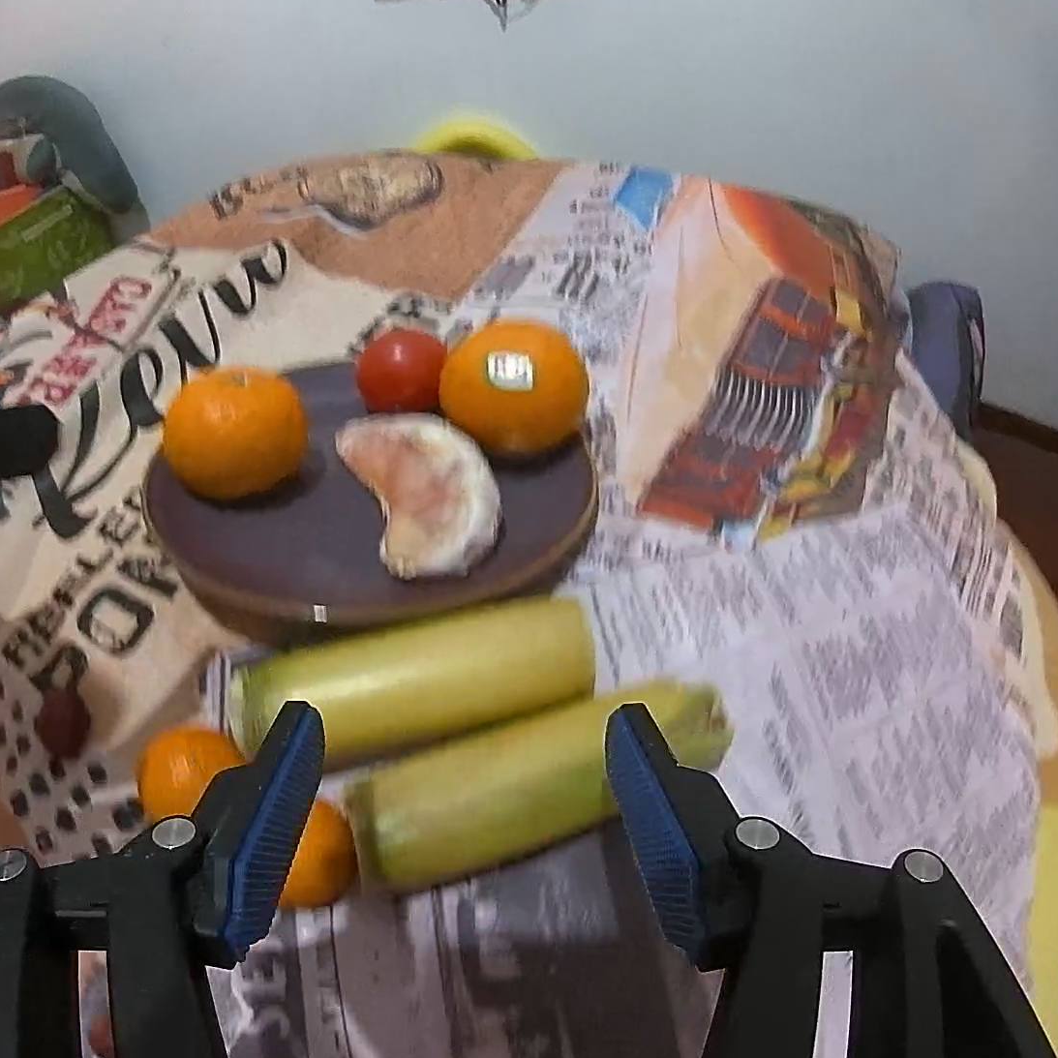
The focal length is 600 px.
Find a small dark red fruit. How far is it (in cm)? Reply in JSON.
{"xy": [66, 719], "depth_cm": 18.0}
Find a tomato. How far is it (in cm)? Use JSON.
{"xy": [399, 372], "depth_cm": 26.9}
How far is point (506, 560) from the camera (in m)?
0.21
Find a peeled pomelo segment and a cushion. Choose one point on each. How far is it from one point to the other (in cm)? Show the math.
Peeled pomelo segment: pixel (430, 493), depth: about 22.7 cm
Cushion: pixel (75, 133), depth: about 92.7 cm
Gap across the image: about 138.5 cm
Depth gap = 92.7 - 22.7 = 70.0 cm
Straight-line distance = sqrt(gap across the image^2 + depth gap^2) = sqrt(138.5^2 + 70.0^2) = 155.2 cm
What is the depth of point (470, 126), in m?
0.98
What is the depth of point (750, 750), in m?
0.17
